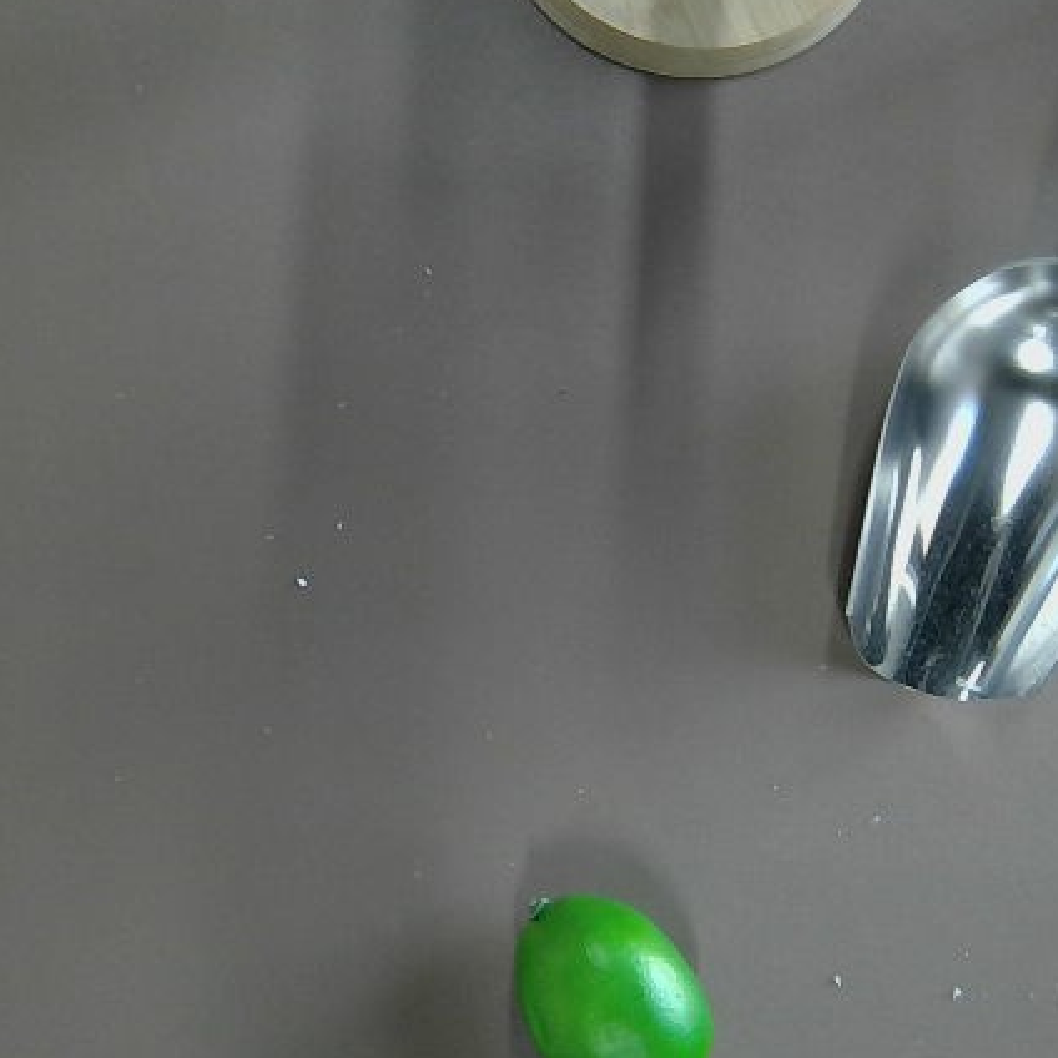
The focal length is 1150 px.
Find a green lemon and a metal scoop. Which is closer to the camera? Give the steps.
Green lemon: pixel (615, 1009), depth ~ 34.2 cm
Metal scoop: pixel (1019, 510), depth ~ 38.1 cm
Comparison: 34.2 < 38.1
Closer: green lemon
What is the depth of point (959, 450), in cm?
38.3
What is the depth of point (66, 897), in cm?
38.6
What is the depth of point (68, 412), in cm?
40.3
